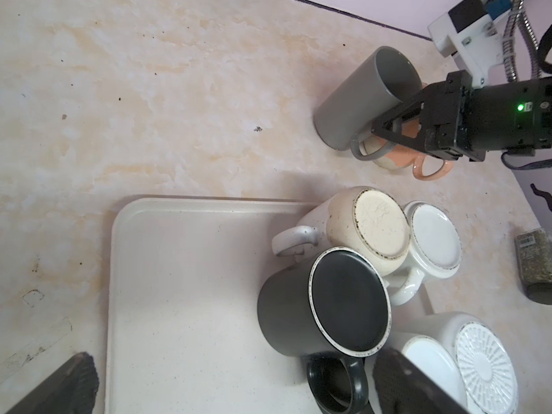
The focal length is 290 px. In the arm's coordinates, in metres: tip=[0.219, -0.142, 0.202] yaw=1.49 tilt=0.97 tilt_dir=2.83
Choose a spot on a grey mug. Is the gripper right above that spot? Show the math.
Grey mug: pixel (354, 98)
Where the gripper would land: (160, 367)
Offset right in the picture ≈ 0.202 m
Offset up in the picture ≈ 0.279 m
Picture right, in the arm's axes = (cos(yaw), sin(yaw)) = (cos(1.49), sin(1.49)) = (0.081, 0.997)
Picture up, in the arm's axes = (-sin(yaw), cos(yaw)) = (-0.997, 0.081)
Move = offset right × picture right + offset up × picture up = 0.202 × (0.081, 0.997) + 0.279 × (-0.997, 0.081) = (-0.262, 0.224) m
Target = tip + move = (0.219, -0.142) + (-0.262, 0.224) = (-0.043, 0.082) m
Length of the move = √((-0.262)² + 0.224²) = 0.345 m
Lined up (within 0.02 m)? 0.345 ≥ 0.02, so no
